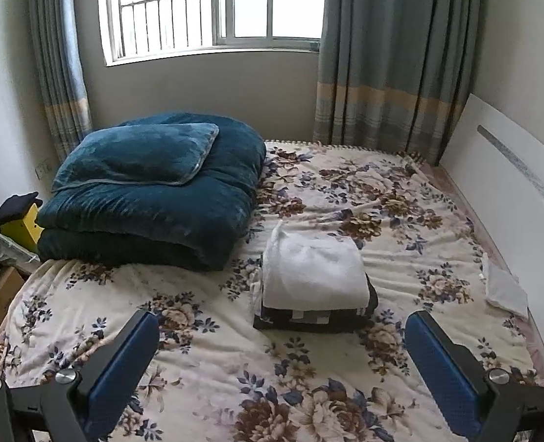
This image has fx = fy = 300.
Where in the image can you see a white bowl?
I don't see the white bowl anywhere in the frame.

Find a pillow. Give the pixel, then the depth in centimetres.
<156, 191>, 85.0 cm

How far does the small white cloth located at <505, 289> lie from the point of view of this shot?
78.8 cm

